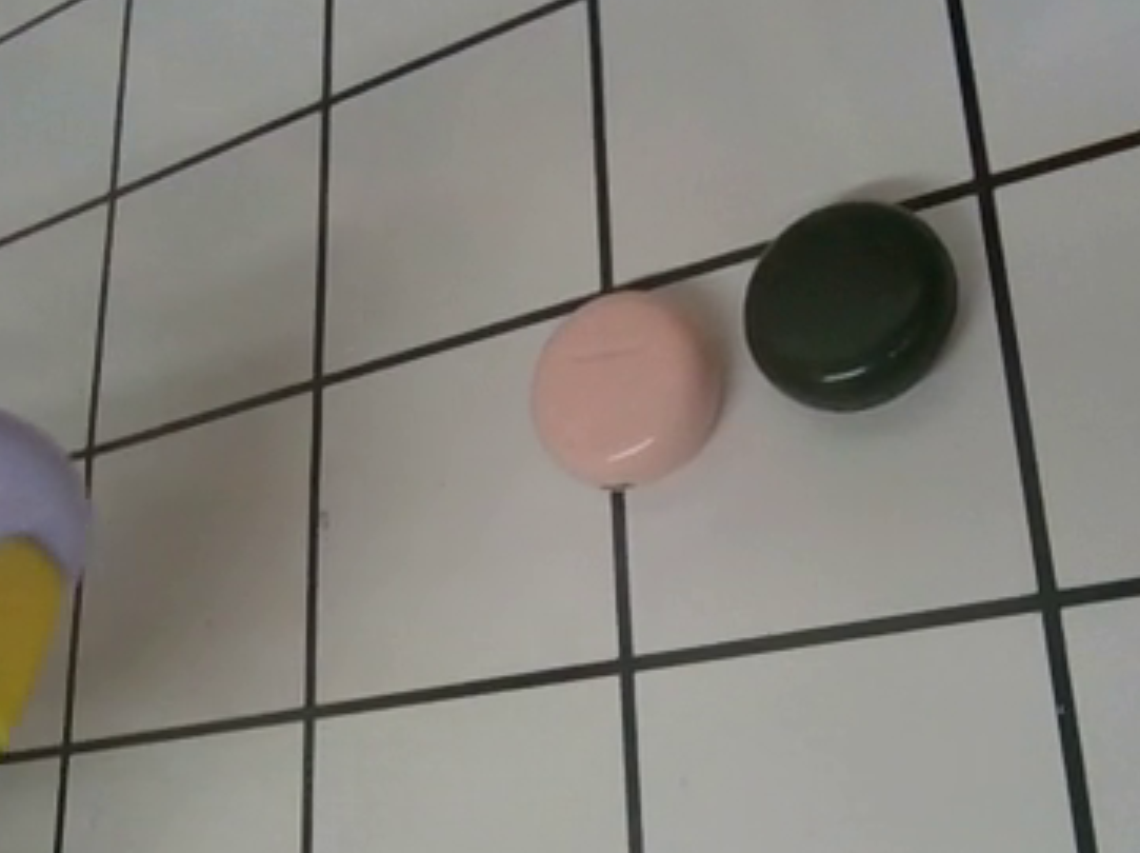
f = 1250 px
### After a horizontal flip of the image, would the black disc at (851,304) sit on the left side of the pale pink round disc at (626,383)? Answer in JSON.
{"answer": "yes"}

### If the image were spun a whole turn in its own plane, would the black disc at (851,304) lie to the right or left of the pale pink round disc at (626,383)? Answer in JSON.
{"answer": "right"}

